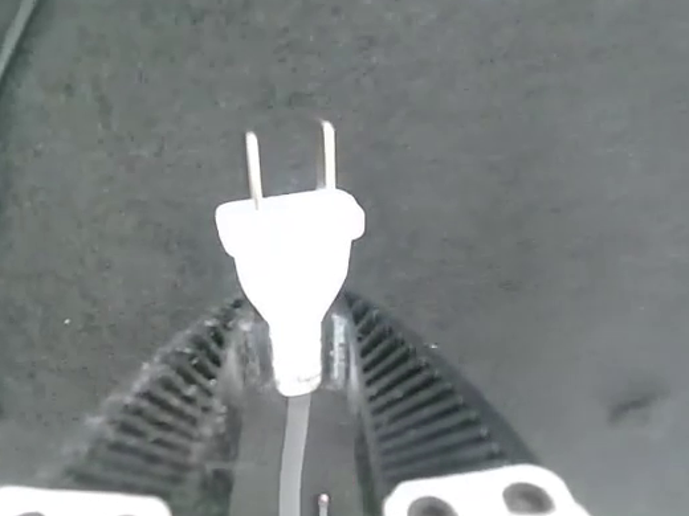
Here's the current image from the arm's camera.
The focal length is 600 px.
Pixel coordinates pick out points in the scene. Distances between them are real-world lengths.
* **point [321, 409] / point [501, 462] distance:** 10.8 cm.
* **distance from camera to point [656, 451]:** 22.3 cm.
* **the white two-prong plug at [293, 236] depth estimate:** 10.6 cm.
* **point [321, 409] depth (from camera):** 18.9 cm.
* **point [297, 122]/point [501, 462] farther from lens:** Point [297, 122].
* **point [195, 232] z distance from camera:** 15.3 cm.
